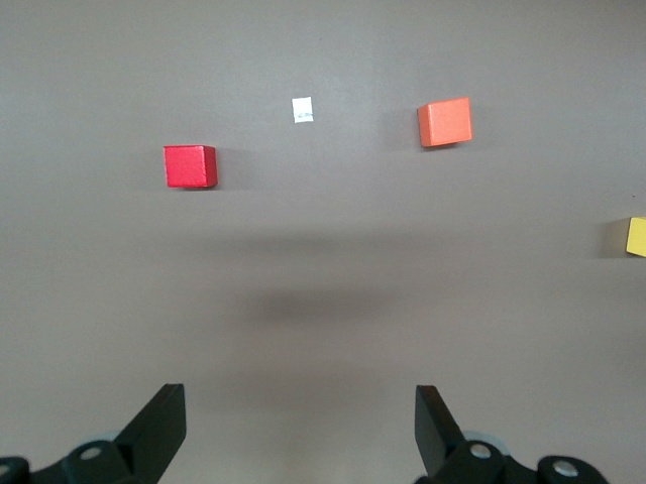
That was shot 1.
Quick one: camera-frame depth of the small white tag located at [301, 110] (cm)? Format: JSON {"value_cm": 49.2}
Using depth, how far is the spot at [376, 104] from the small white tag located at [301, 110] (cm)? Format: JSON {"value_cm": 9.3}
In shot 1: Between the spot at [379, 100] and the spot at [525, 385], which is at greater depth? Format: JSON {"value": "spot at [525, 385]"}
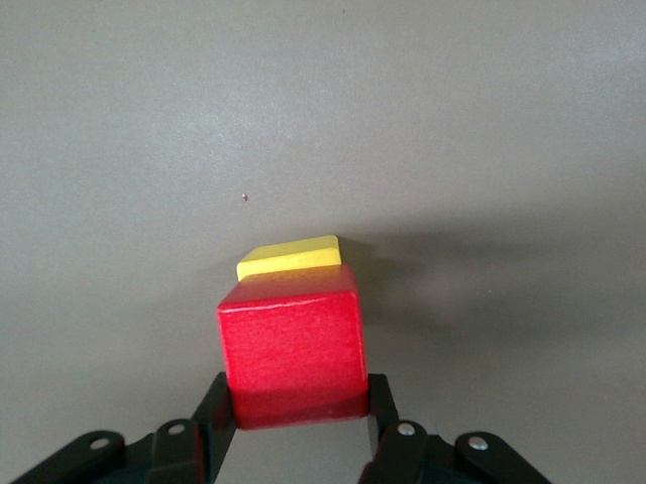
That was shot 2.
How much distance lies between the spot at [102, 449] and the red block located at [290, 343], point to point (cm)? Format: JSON {"value_cm": 6.2}
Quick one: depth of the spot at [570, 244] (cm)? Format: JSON {"value_cm": 22.5}
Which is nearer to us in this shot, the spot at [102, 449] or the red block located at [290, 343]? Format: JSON {"value": "spot at [102, 449]"}
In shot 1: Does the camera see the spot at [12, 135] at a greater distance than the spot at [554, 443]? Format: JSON {"value": false}
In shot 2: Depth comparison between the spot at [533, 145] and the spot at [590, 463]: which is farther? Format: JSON {"value": "spot at [590, 463]"}
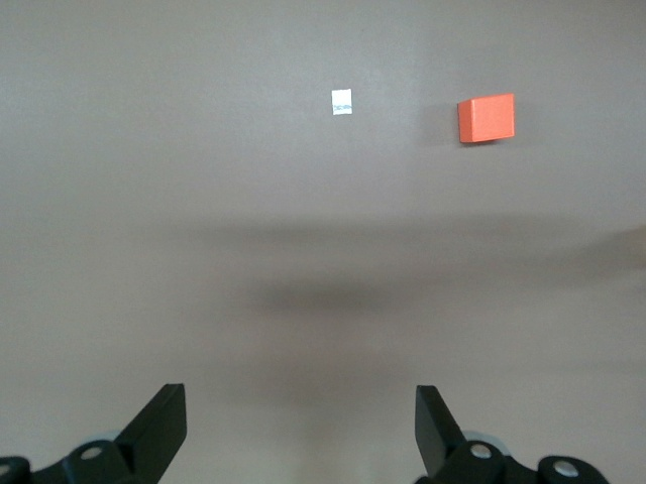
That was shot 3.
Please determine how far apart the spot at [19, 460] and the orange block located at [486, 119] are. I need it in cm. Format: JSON {"value_cm": 48.3}
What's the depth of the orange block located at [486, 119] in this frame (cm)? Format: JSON {"value_cm": 45.0}
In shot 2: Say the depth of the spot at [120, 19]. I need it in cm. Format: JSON {"value_cm": 20.3}
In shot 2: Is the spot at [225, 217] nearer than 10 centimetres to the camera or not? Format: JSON {"value": false}
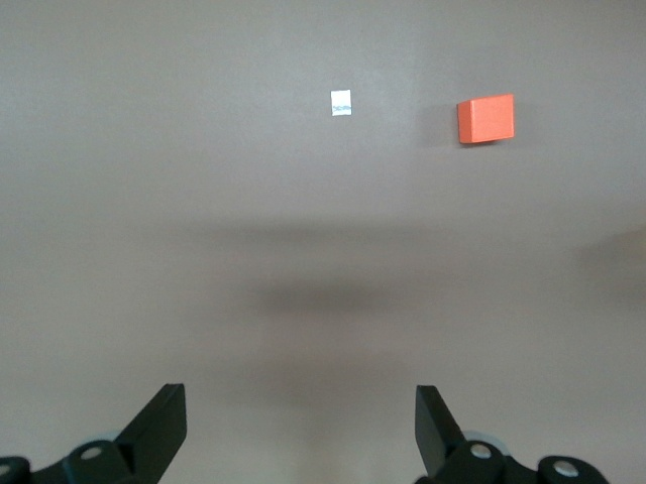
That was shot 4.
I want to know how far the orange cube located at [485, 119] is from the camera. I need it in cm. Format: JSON {"value_cm": 44.9}
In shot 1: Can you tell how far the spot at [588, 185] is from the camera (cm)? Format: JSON {"value_cm": 52.2}
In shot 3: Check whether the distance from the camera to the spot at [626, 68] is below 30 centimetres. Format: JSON {"value": false}
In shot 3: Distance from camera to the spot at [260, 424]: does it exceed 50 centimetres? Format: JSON {"value": true}
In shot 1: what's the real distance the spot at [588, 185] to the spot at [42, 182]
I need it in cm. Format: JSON {"value_cm": 72.4}
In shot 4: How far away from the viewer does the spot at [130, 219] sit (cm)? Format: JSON {"value_cm": 52.6}
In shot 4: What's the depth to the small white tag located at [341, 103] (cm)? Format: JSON {"value_cm": 48.7}
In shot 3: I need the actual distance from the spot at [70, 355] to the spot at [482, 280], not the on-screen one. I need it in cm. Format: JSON {"value_cm": 61.5}
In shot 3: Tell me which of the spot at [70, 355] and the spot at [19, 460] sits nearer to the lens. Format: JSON {"value": "spot at [19, 460]"}
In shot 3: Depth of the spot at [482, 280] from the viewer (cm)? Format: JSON {"value_cm": 54.6}
